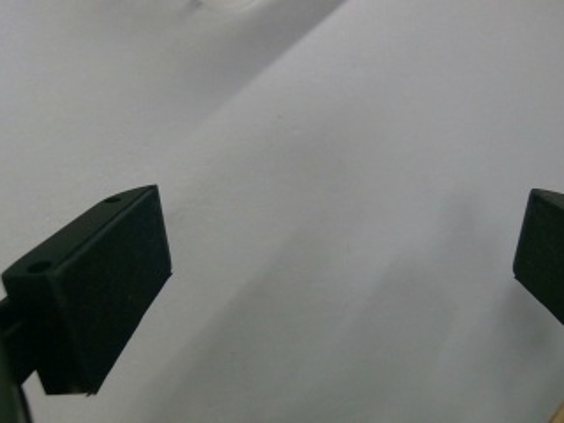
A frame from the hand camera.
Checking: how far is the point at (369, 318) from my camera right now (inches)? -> 4.7 inches
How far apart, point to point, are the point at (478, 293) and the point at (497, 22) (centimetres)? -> 12.3 centimetres
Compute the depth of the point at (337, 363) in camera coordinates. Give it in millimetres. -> 116 millimetres
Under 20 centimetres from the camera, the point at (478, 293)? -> Yes
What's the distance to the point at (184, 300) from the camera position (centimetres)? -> 13.5 centimetres
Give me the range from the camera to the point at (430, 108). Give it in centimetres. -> 14.8 centimetres
